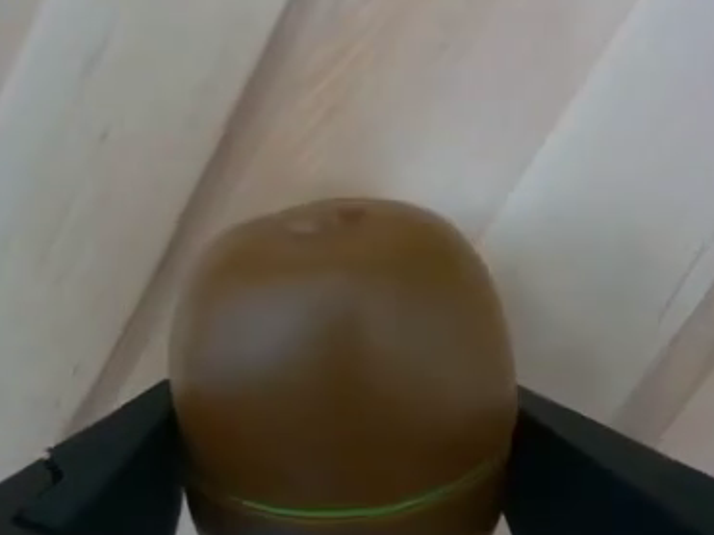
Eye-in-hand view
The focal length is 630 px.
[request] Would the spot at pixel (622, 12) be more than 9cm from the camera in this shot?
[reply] Yes.
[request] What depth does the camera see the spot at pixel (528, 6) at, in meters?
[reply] Roughly 0.138m.
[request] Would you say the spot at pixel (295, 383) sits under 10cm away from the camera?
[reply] Yes.
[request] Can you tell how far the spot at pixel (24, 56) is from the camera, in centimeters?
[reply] It's roughly 12.6cm from the lens.
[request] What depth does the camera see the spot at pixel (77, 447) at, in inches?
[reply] I'd say 2.9in.
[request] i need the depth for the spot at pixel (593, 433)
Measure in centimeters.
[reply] Approximately 8.7cm.
